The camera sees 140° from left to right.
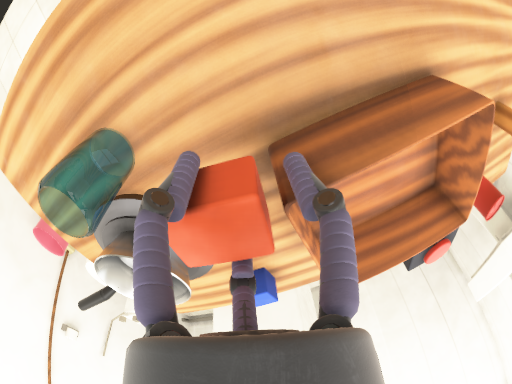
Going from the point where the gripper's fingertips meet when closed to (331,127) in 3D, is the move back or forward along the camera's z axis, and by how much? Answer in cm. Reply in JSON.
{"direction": "forward", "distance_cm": 3.7}

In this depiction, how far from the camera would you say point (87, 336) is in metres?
1.05

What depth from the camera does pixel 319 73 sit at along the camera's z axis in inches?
6.29

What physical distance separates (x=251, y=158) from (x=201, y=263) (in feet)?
0.24

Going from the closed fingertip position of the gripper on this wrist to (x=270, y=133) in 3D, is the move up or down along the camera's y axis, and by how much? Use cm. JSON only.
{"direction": "up", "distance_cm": 5.7}

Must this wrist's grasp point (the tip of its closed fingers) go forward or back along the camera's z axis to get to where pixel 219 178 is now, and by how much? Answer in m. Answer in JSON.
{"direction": "back", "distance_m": 0.019}

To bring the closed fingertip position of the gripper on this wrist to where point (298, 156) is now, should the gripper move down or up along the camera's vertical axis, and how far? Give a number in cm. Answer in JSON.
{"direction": "up", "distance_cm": 2.2}

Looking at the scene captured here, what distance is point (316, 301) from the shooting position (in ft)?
6.14

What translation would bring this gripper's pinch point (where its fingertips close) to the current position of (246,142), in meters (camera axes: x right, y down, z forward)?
(0.000, -0.049, 0.069)

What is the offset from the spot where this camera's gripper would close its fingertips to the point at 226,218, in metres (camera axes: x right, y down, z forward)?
(-0.006, 0.012, -0.029)

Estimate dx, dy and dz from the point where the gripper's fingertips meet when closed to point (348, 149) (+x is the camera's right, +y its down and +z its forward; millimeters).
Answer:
(74, -31, 6)

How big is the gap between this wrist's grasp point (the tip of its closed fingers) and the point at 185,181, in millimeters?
42

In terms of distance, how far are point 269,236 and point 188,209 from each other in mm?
46

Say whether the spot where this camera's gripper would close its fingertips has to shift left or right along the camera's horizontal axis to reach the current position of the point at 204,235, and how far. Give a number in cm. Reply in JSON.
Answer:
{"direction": "left", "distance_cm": 1.9}

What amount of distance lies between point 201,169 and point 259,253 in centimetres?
6.1

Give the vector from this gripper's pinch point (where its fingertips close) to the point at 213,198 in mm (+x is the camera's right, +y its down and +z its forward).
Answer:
(-12, 2, -31)

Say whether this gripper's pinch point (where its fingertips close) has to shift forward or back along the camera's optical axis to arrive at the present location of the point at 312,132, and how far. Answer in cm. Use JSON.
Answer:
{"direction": "forward", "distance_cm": 4.6}

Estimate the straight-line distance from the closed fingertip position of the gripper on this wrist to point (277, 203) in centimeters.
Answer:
12.6

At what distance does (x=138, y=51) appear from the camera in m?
0.13

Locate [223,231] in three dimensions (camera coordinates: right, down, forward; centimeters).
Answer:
(-1.7, 2.1, 10.6)
